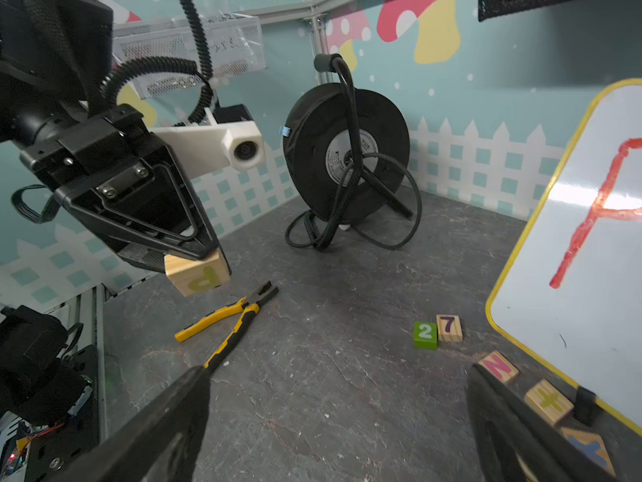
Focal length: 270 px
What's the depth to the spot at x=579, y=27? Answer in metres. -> 0.36m.
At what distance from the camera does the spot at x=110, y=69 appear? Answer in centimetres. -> 21cm.
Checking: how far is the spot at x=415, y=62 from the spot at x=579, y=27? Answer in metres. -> 0.29m.
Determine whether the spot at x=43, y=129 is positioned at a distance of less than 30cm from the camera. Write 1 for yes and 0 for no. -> 1
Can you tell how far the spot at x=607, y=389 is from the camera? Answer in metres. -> 0.24m.
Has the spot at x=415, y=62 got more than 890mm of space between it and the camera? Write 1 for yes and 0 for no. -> 0
